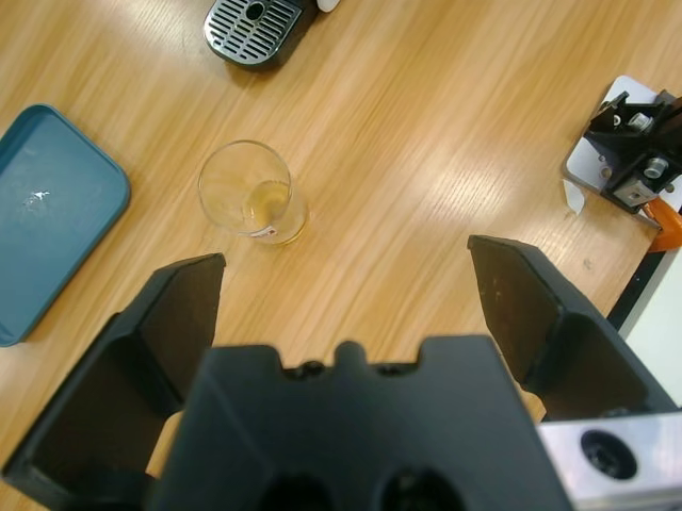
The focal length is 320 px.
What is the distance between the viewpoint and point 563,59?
302 mm

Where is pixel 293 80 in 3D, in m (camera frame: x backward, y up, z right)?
(-0.322, 0.200, -0.055)

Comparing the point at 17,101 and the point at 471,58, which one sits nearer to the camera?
the point at 471,58

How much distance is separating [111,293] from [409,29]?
407mm

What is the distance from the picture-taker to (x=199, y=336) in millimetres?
100

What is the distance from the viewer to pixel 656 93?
0.962 feet

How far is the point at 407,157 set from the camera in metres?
0.311

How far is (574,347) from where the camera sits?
0.241 ft

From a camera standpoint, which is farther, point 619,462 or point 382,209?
point 382,209

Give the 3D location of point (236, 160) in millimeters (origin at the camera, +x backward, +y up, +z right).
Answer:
(-254, 93, -90)

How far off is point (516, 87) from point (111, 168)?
41.9cm

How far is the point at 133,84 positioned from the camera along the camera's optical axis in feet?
1.101

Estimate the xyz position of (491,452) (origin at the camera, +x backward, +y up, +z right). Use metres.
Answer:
(-0.041, -0.023, 0.019)

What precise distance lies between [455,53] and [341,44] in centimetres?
11.4

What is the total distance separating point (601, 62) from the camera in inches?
11.76

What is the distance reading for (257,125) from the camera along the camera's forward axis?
1.061ft

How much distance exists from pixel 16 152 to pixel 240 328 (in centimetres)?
32.6

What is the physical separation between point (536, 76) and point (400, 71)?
5.18 inches

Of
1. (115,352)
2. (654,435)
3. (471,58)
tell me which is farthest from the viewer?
(471,58)

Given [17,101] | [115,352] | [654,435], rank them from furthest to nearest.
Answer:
1. [17,101]
2. [115,352]
3. [654,435]

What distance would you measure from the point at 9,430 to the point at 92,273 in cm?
20.4

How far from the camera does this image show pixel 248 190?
0.966 feet

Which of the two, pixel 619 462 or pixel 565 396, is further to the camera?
pixel 565 396
